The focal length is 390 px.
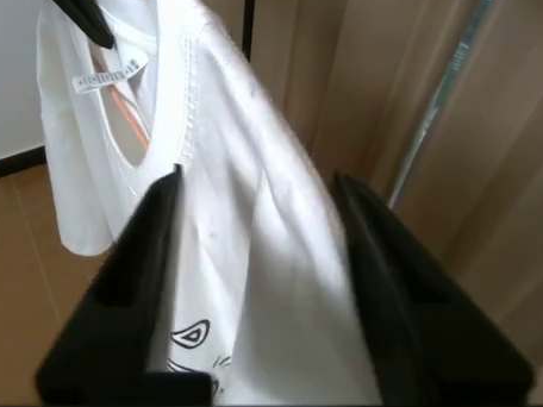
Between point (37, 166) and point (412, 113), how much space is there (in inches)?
63.06

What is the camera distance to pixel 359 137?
3.121 feet

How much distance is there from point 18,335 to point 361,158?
45.09 inches

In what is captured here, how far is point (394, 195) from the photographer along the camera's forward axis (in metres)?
0.902

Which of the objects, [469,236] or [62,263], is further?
[62,263]

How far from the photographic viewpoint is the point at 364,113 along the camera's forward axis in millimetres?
895

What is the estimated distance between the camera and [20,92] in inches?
55.70

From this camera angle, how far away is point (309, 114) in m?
1.019

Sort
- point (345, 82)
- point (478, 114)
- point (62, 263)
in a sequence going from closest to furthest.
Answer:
point (478, 114), point (345, 82), point (62, 263)

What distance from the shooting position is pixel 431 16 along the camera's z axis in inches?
25.39

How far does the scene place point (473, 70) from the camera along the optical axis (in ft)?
2.099

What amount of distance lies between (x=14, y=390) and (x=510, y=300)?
1270 mm

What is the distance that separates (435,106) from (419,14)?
162 millimetres

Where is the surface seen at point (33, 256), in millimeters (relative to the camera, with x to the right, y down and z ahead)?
(-875, 196, 1314)

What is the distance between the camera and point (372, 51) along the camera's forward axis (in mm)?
797

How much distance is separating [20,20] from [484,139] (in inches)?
58.61

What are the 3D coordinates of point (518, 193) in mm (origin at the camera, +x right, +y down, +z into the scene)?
(409, -17, 683)

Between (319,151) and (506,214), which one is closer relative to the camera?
(506,214)

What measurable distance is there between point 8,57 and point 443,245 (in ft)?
5.132

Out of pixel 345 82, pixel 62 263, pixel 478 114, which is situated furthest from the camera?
pixel 62 263

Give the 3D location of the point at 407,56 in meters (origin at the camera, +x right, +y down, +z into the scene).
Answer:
(0.248, -0.271, 0.733)

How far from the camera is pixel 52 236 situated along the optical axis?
1.387 meters

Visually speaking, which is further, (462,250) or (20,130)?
(20,130)
